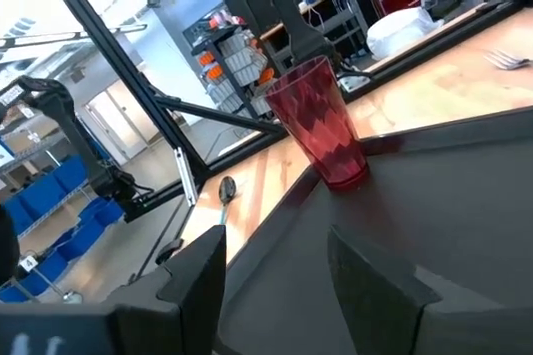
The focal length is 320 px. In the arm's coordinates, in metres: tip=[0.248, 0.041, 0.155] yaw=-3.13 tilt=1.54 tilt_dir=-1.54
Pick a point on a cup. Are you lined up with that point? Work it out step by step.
Cup: pixel (304, 98)
Going straight down, the gripper lands: below the picture
Offset right in the picture ≈ 0.051 m
Offset up in the picture ≈ 0.298 m
Picture right, in the arm's axes = (cos(yaw), sin(yaw)) = (cos(-3.13), sin(-3.13)) = (-1.000, -0.012)
Picture up, in the arm's axes = (-sin(yaw), cos(yaw)) = (0.012, -1.000)
Move = offset right × picture right + offset up × picture up = 0.051 × (-1.000, -0.012) + 0.298 × (0.012, -1.000) = (-0.047, -0.299) m
Target = tip + move = (0.248, 0.041) + (-0.047, -0.299) = (0.201, -0.258) m
Distance to move = √((-0.047)² + (-0.299)²) = 0.303 m
Lined up (within 0.02 m)? 0.303 ≥ 0.02, so no
